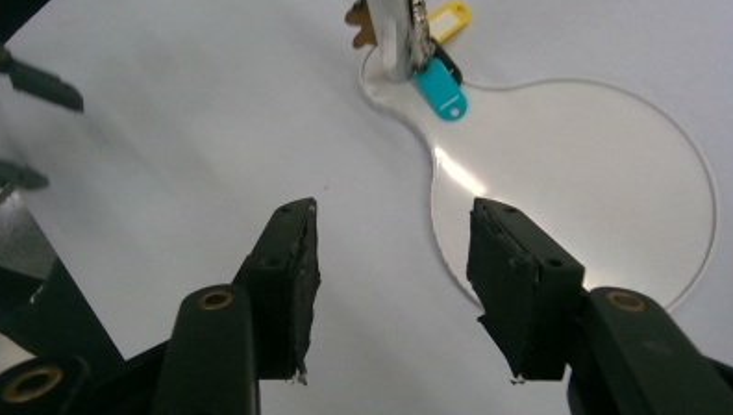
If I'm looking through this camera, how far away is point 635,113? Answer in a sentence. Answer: Looking through the camera, point 635,113 is about 26.4 cm away.
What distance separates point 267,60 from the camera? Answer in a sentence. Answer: As far as I can tell, point 267,60 is 32.8 cm from the camera.
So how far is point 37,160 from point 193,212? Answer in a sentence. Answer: From point 37,160 to point 193,212 it is 16.8 cm.
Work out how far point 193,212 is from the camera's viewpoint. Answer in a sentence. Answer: Along the camera's viewing axis, point 193,212 is 31.6 cm out.
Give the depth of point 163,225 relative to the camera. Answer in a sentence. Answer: Relative to the camera, point 163,225 sits at a depth of 32.0 cm.
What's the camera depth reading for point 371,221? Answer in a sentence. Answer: As far as I can tell, point 371,221 is 28.7 cm from the camera.
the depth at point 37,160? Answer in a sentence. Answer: Point 37,160 has a depth from the camera of 35.3 cm.
